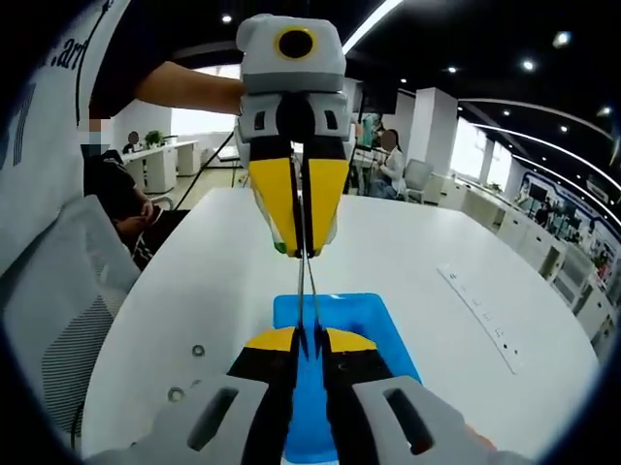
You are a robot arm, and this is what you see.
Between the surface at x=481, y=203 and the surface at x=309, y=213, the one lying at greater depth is the surface at x=481, y=203.
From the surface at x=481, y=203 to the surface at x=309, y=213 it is 3.35m.
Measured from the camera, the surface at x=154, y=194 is 2.57m away.
